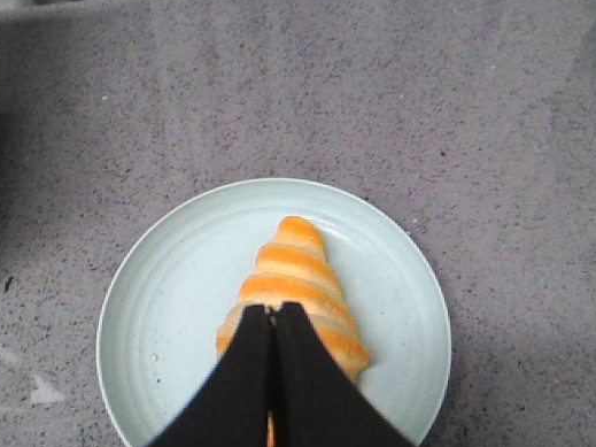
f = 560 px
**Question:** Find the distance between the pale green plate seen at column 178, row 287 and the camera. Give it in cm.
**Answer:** 36.2 centimeters

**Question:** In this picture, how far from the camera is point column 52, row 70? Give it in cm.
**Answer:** 47.7 centimeters

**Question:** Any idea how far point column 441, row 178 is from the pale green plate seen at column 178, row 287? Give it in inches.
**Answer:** 7.9 inches

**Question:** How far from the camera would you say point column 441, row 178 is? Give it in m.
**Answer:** 0.410 meters

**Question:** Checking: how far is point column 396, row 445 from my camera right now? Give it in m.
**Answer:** 0.069 meters

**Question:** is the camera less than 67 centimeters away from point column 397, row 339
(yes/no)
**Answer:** yes

